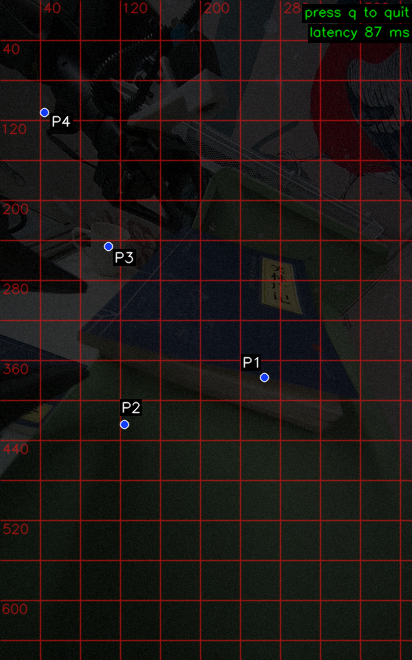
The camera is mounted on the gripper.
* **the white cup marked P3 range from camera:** 54.4 cm
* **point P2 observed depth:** 10.7 cm
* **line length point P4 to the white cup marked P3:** 36.8 cm
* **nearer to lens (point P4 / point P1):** point P1
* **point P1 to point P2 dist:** 6.6 cm
